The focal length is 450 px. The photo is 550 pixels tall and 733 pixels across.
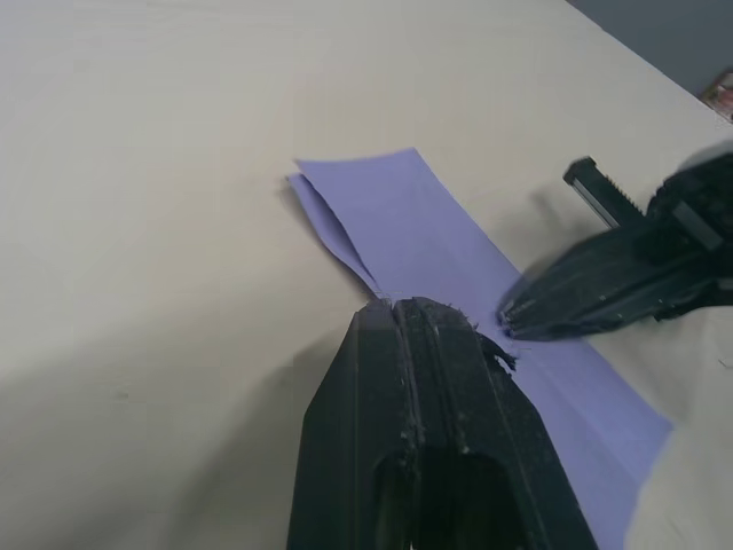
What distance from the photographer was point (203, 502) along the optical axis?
0.296ft

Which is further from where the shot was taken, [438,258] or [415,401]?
[438,258]

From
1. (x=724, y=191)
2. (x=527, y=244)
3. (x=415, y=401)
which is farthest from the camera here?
(x=527, y=244)

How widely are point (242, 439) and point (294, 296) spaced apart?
0.044 metres

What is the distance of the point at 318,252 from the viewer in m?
0.145

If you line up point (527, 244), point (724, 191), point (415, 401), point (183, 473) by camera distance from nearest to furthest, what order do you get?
point (415, 401)
point (183, 473)
point (724, 191)
point (527, 244)

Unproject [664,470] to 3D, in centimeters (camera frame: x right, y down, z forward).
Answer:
(9.6, 6.3, 14.3)

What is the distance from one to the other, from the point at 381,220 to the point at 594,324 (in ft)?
0.265

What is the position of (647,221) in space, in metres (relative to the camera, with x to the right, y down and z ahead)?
(0.104, -0.019, 0.165)

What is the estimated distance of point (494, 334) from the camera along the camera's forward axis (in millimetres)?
151

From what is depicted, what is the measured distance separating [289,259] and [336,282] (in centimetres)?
1.6

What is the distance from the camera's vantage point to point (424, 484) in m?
0.057

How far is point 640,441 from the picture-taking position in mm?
147

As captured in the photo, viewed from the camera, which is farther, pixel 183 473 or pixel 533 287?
pixel 533 287

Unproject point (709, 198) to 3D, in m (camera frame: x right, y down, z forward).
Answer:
(0.112, -0.025, 0.146)

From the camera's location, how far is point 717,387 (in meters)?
0.183

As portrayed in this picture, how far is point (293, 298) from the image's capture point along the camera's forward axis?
131 mm

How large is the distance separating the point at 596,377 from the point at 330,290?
0.100 m

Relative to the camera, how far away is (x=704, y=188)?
147 mm

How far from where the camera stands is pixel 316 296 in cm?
13.4

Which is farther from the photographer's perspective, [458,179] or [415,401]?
[458,179]

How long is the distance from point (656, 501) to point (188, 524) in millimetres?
132

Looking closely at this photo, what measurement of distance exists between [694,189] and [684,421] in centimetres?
8.3
